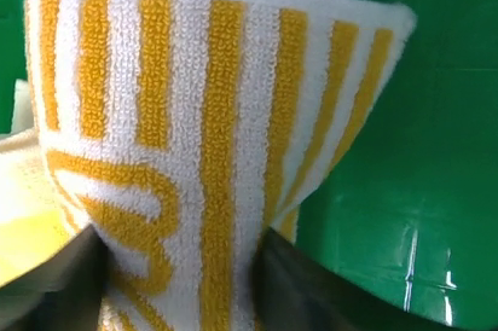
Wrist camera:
Query: Is the fluffy striped towel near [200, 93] less than 3.4 centimeters away from the gripper tips or not?
Result: nope
